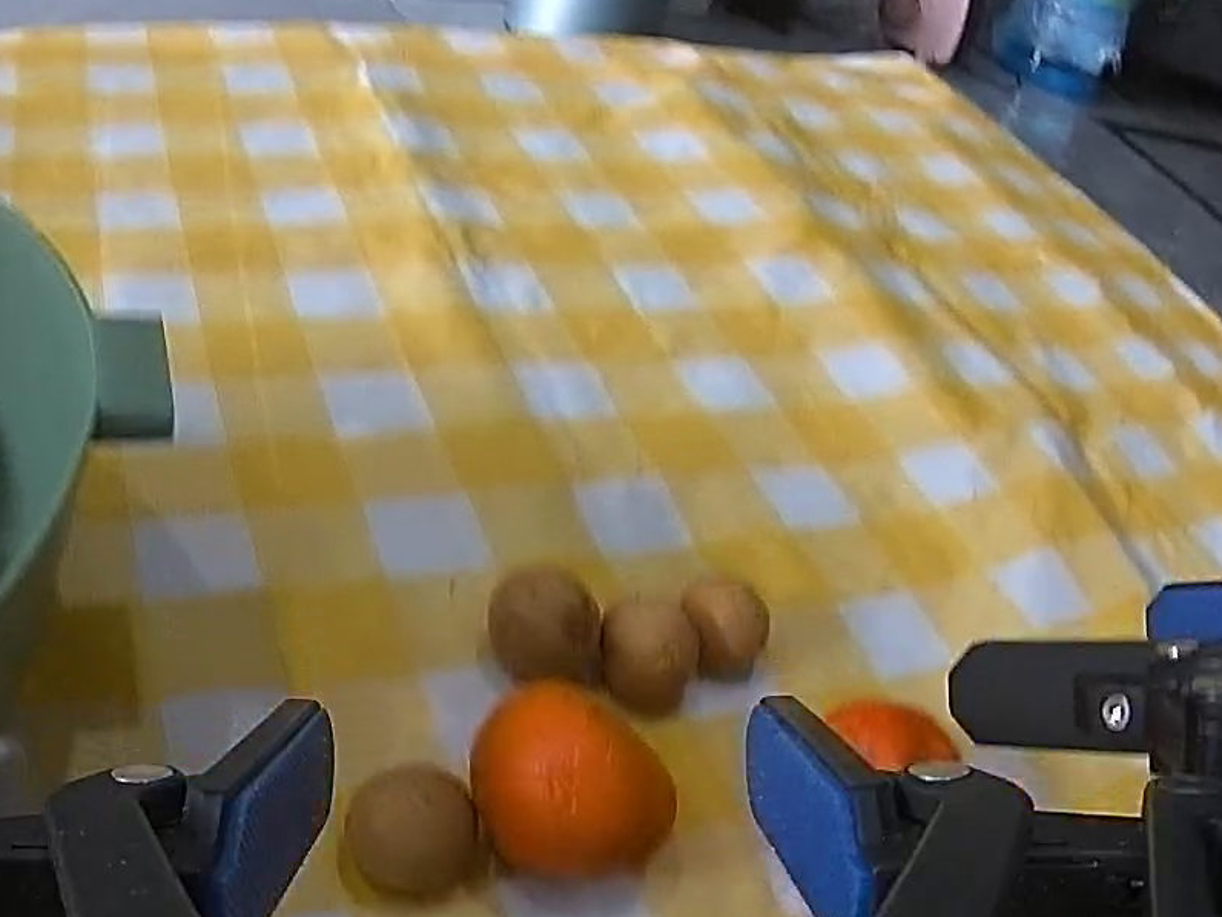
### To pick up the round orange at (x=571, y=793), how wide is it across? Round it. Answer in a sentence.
Width-wise, the round orange at (x=571, y=793) comes in at 4 cm.

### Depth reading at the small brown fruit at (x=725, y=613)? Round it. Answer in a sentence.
From the viewpoint of this photo, the small brown fruit at (x=725, y=613) is 29 cm away.

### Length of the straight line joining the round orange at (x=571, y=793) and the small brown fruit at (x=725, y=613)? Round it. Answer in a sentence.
The straight-line distance between the round orange at (x=571, y=793) and the small brown fruit at (x=725, y=613) is 9 cm.

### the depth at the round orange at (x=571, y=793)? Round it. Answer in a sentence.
The estimated depth of the round orange at (x=571, y=793) from the camera is 22 cm.

